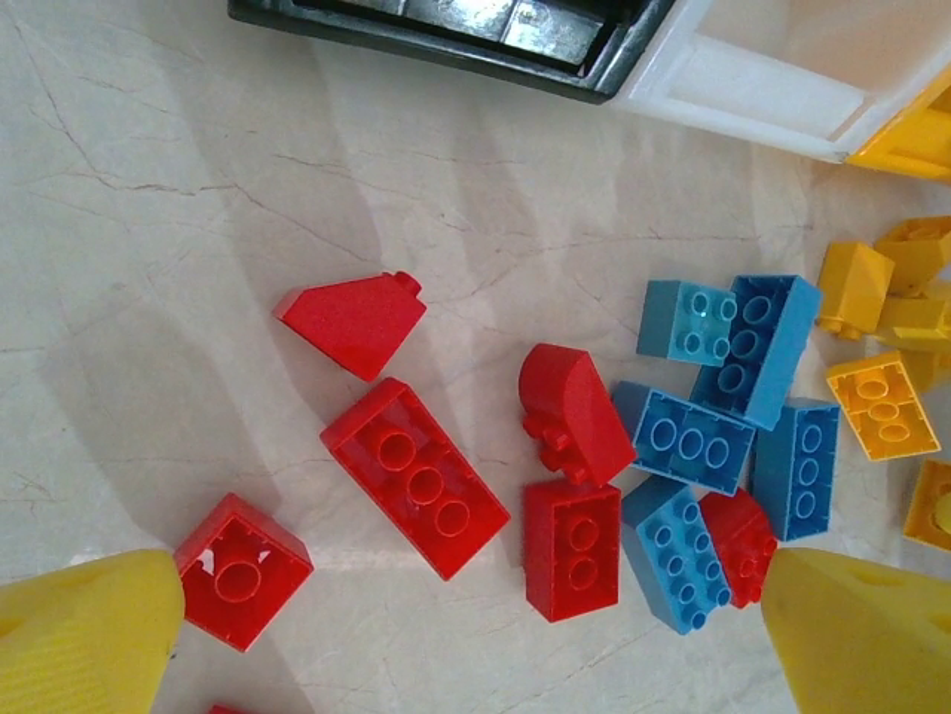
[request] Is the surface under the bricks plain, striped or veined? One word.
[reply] Veined
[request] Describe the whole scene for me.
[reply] Toy building bricks lie loose on a light stone-like surface, with red ones at the left and center, blue ones right of center and yellow ones at the right edge. Parts of black, white and yellow bins show along the top. Two yellow gripper fingers reach in from the bottom left and bottom right.
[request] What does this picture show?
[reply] Red, blue and yellow toy bricks scattered on a pale surface, with yellow gripper fingers at the lower corners and open bins along the top.
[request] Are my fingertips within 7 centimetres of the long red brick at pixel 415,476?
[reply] Nope
